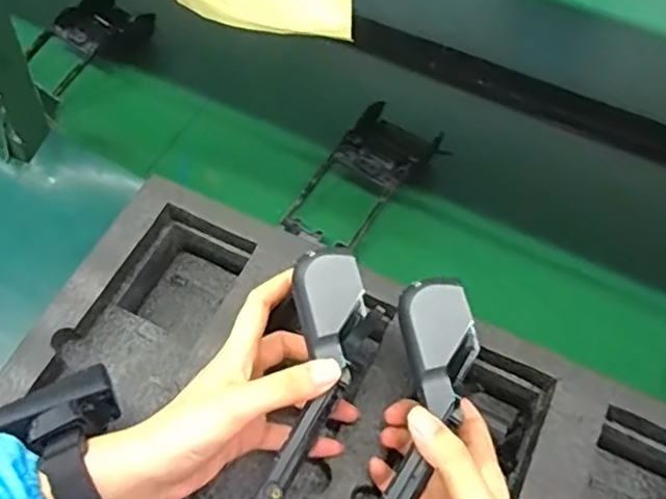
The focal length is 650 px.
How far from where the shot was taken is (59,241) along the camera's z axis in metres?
0.58

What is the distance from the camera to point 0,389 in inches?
16.49

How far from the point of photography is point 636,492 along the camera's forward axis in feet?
1.60

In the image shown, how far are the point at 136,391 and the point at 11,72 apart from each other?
0.986ft

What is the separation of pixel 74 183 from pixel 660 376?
0.54 m

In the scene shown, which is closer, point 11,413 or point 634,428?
point 11,413

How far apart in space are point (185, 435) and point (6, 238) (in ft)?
1.11

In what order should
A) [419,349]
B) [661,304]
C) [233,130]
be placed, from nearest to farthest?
[419,349] → [661,304] → [233,130]

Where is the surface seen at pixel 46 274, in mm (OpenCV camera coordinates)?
(-262, 23, 570)

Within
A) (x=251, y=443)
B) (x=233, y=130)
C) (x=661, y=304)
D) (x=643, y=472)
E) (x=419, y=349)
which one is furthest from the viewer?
(x=233, y=130)

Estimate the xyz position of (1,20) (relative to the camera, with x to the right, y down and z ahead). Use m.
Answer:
(-0.267, -0.184, 0.498)

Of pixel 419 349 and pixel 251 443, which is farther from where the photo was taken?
pixel 251 443

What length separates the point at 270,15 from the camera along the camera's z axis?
0.39 metres

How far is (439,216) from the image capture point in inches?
24.30

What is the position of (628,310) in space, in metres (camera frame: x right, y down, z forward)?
(0.252, 0.052, 0.586)

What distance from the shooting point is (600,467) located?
0.50m

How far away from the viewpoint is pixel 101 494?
345 mm

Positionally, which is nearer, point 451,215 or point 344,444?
point 344,444

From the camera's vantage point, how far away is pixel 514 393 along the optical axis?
0.49 metres

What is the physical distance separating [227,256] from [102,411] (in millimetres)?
184

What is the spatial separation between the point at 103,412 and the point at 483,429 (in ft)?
0.76

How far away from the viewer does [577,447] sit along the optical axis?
435 mm

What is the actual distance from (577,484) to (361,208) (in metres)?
0.30
